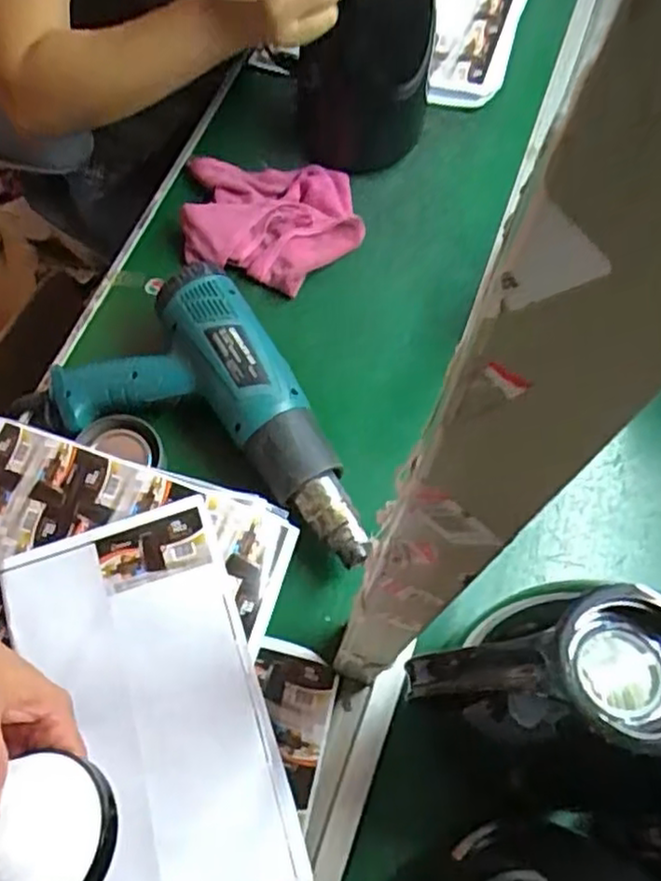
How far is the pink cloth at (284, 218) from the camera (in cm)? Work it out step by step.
Endpoints: (181, 226), (365, 226)
Actual size ~ 17.5 cm
Apparent size = 365 - 181 = 184 px
Focal length ~ 710 px
Distance = focal length * actual size / apparent size = 710 * 17.5 / 184 = 67.5 cm
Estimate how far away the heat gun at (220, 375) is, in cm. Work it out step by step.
Endpoints: (170, 276), (363, 563)
Actual size ~ 27.4 cm
Apparent size = sqrt((363 - 170)**2 + (563 - 276)**2) = 346 px
Distance = focal length * actual size / apparent size = 710 * 27.4 / 346 = 56.2 cm
